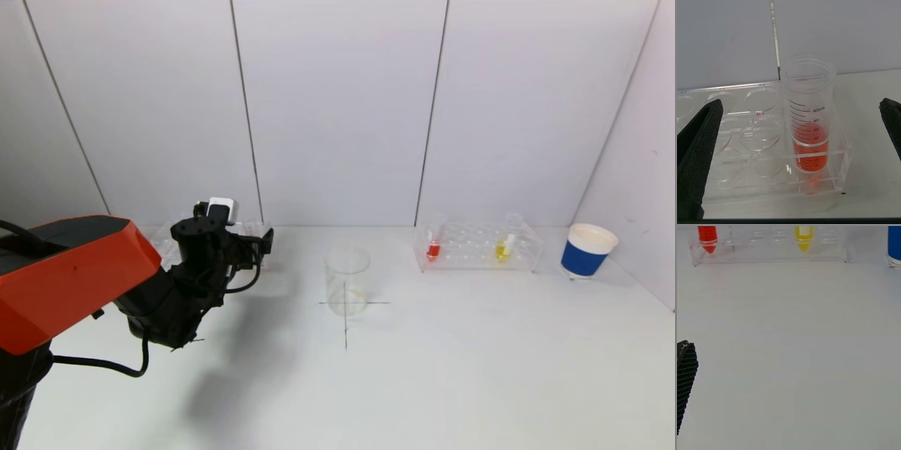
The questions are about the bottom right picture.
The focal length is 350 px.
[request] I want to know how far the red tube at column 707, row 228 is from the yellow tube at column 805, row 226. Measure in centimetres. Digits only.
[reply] 14.6
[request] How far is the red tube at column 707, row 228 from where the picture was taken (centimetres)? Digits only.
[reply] 54.3
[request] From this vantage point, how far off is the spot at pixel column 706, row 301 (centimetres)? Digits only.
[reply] 45.8
